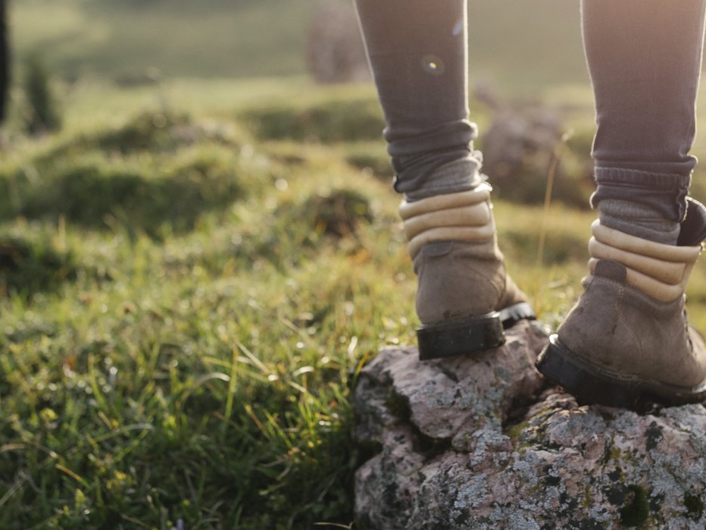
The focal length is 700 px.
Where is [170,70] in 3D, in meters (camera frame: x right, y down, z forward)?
(-12.36, -13.09, 46.97)

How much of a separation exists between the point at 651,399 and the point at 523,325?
0.51 m

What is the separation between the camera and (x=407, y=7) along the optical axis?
1928 millimetres

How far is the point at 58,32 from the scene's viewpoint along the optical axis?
190ft

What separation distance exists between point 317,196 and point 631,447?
3142 millimetres

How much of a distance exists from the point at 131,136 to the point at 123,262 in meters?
3.82

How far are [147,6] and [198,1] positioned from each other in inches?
204

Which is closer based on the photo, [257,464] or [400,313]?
[257,464]

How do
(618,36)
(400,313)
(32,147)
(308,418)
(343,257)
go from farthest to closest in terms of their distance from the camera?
(32,147) → (343,257) → (400,313) → (308,418) → (618,36)

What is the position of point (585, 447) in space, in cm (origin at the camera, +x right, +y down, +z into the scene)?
(61, 48, 186)

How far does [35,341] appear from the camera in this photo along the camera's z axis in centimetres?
299

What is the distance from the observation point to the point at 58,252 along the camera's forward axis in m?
3.98

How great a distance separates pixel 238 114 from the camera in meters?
11.9

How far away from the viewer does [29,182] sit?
20.1 ft

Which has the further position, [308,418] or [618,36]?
[308,418]

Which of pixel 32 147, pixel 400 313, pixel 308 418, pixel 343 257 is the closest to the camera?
pixel 308 418

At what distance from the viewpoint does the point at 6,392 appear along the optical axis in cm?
275

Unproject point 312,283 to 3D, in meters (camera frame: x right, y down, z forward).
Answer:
(-0.19, 0.09, 3.29)

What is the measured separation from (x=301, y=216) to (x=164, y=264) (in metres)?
0.96

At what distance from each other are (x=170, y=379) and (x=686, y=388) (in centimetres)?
176

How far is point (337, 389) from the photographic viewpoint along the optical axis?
2.37 metres

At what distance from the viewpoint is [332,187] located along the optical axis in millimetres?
4775

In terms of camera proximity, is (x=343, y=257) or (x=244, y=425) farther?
(x=343, y=257)
